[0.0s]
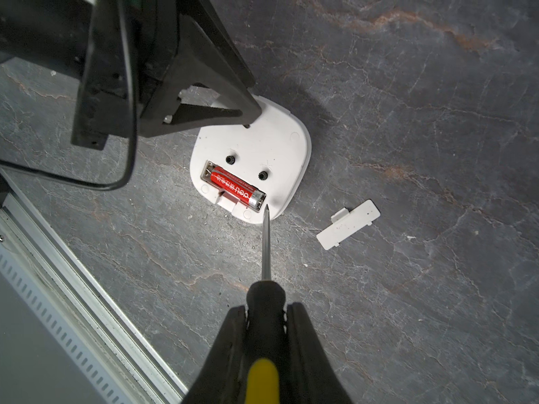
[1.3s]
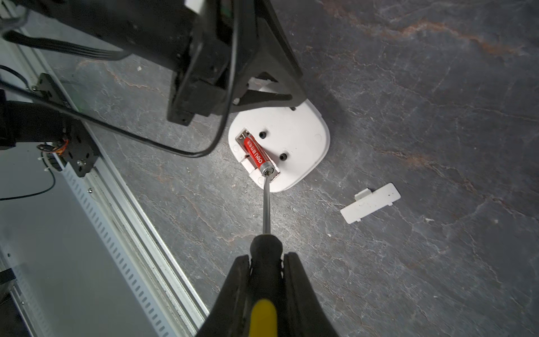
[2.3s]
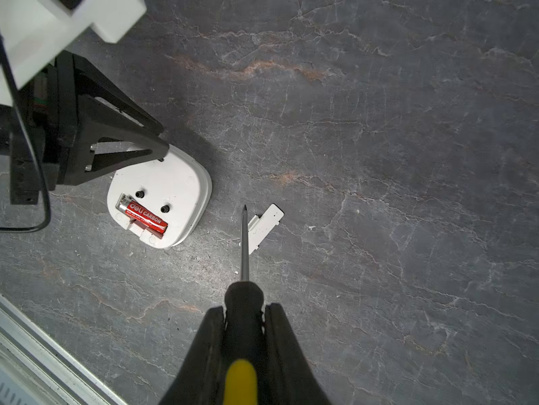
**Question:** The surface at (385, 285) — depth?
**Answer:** 24.8 centimeters

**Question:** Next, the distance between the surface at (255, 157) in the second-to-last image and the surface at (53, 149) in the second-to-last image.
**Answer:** 40.6 centimeters

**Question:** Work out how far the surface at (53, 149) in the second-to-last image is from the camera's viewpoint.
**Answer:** 34.5 centimeters

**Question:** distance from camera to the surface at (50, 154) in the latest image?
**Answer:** 12.5 centimeters

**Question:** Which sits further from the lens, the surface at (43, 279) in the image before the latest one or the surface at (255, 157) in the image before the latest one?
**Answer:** The surface at (43, 279) in the image before the latest one

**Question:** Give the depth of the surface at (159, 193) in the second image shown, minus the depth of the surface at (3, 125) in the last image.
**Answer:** 18.5 centimeters

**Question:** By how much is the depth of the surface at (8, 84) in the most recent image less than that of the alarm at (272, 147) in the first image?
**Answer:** 7.8 centimeters

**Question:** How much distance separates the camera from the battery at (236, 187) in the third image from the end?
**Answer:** 18.7 centimeters

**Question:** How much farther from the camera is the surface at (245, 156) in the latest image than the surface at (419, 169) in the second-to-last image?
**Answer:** 6.0 centimeters

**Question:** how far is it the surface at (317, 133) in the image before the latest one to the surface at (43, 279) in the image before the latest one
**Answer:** 69.8 centimeters

